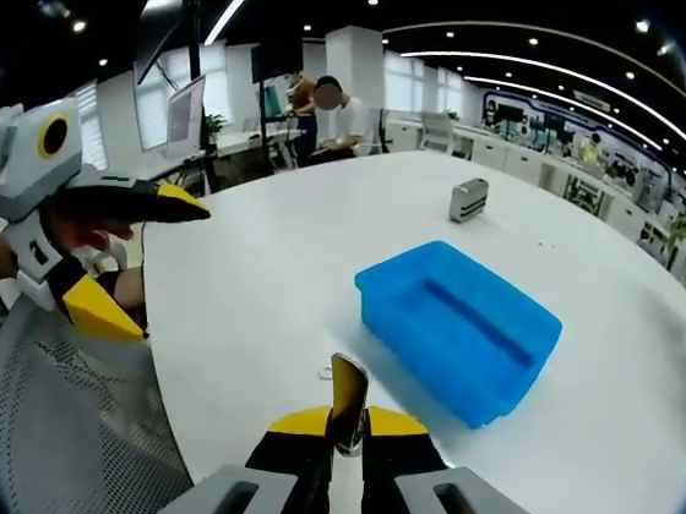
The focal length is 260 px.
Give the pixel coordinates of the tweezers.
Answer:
(346,413)

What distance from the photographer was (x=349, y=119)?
6.155 feet

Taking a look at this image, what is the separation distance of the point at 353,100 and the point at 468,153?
4.925 feet

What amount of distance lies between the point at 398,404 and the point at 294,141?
2.492m

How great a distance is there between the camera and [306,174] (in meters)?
0.711

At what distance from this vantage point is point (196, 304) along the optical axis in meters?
0.276

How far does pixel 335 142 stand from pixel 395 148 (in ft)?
4.321

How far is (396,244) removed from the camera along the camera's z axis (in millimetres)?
377

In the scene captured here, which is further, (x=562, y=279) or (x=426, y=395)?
(x=562, y=279)

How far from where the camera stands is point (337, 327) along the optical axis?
246 mm

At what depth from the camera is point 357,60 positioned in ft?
9.677

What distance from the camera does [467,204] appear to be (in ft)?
1.364

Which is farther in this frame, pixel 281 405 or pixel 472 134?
pixel 472 134

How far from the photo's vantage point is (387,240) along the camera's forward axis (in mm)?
385

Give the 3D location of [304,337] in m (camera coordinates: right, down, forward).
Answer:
(-0.037, 0.076, 0.236)

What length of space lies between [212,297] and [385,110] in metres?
2.215

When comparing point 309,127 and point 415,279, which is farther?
point 309,127

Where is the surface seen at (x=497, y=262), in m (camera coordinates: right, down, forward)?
(0.230, 0.004, 0.337)
